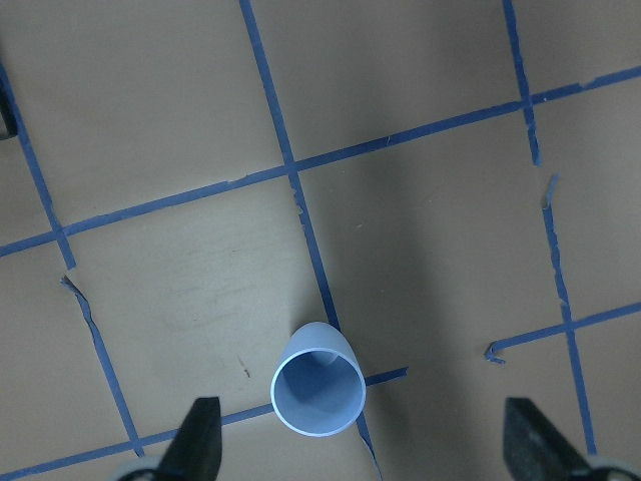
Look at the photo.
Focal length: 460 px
Query: Where along the depth axis is the spot at (5,161), counting from the camera?
Result: 17.8 inches.
Query: Give me the depth of the spot at (127,143).
Result: 17.8 inches.
Query: Could you estimate how far the spot at (248,98) is from the camera?
Result: 17.7 inches.
